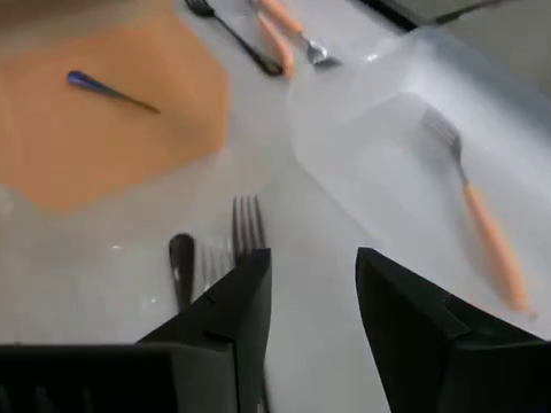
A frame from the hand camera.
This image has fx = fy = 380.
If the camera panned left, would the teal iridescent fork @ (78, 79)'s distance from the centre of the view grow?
no

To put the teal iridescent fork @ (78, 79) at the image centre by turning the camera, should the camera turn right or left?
left

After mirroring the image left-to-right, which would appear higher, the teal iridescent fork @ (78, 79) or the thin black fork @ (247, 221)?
the teal iridescent fork

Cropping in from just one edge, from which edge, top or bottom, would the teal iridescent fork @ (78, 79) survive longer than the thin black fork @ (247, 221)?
bottom

